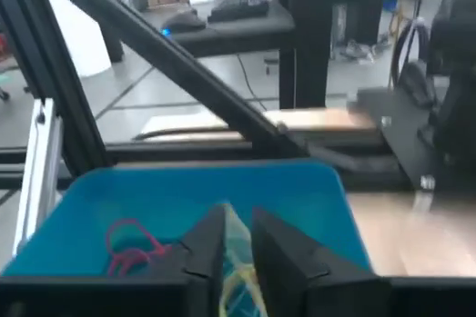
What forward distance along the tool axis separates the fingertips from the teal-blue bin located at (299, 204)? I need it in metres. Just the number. 0.083
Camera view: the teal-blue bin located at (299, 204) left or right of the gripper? right
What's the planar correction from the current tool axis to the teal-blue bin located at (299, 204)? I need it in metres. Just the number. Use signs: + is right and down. [0.051, 0.040]
